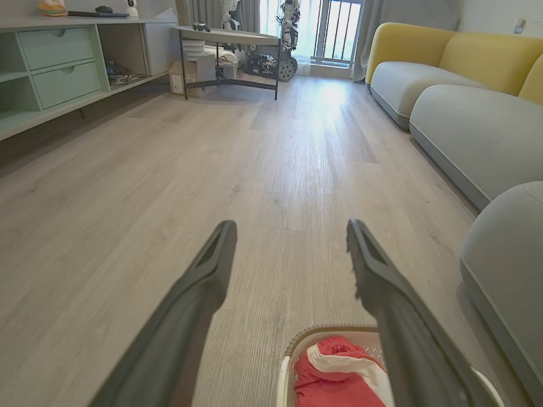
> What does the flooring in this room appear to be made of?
Wood or wood-effect planks
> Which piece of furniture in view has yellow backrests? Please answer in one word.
Sofa
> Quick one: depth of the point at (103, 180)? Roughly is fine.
~45 in
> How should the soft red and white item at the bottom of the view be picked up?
Pinch a raised fold of the fabric gently and lift it straight up, taking care not to catch the rim of the container.
